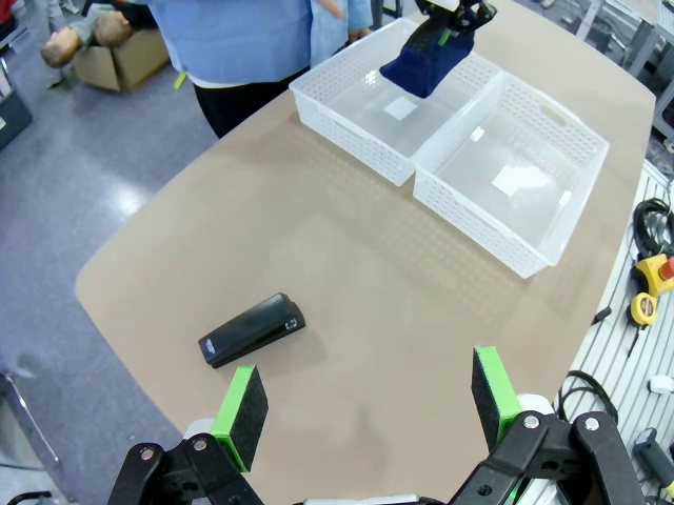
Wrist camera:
distance between the surface at (186, 46) and the surface at (652, 186) (inches)	43.2
the surface at (116, 68) z distance from camera (inches)	69.6
nearer to lens (the surface at (54, 92) / the surface at (201, 363))	surface at (201, 363)
the surface at (54, 92) distance from the surface at (152, 392) (inches)	108.9
estimated depth of the surface at (652, 186) (inches)	28.6
Euclidean distance the surface at (201, 363) to the surface at (557, 294) (inches)	18.5
lens-to-surface at (557, 294) distance (inches)	18.3
the surface at (186, 46) distance from lens (inches)	22.8
